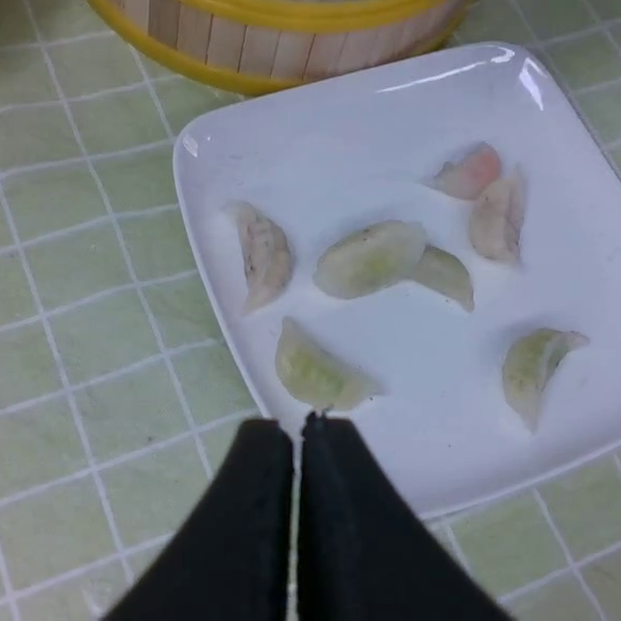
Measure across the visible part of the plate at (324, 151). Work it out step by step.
Real span ≈ 23.5 cm
Edge pixels: (362, 72), (532, 483)
Span in the image = sqrt((532 - 362)^2 + (483 - 72)^2) = 445 px
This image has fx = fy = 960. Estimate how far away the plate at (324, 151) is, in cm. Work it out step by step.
Depth = focal length * real span / span in the image = 960 * 23.5 / 445 = 50.7 cm
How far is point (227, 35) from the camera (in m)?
0.501
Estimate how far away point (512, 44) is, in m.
0.587
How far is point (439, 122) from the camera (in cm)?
54.1
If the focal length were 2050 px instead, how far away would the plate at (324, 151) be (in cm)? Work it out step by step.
Depth = focal length * real span / span in the image = 2050 * 23.5 / 445 = 108.3 cm
